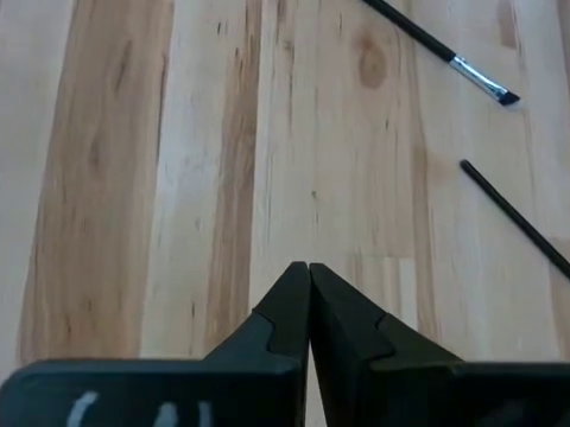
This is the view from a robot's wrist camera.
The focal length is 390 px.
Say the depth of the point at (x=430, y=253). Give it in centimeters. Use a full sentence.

The point at (x=430, y=253) sits 20.4 cm from the camera.

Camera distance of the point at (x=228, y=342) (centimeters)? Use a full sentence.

In camera coordinates, the point at (x=228, y=342) has a depth of 6.3 cm.

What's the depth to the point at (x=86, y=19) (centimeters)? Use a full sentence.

The z-distance from the camera to the point at (x=86, y=19) is 17.1 cm.

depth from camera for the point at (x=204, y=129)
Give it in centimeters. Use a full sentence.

The range from the camera to the point at (x=204, y=129) is 17.8 cm.

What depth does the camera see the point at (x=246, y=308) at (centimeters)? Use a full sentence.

The range from the camera to the point at (x=246, y=308) is 16.8 cm.

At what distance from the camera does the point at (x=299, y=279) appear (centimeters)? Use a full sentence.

Measured from the camera, the point at (x=299, y=279) is 9.3 cm away.

